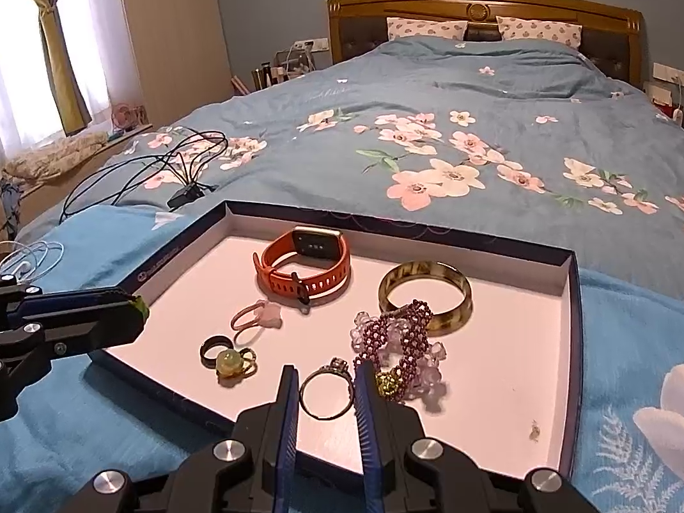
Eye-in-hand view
Operator: 0.04 m of clearance, enough for the orange watch?
Robot: No.
Operator: Which has the lower depth value, the shallow white tray or the orange watch?
Robot: shallow white tray
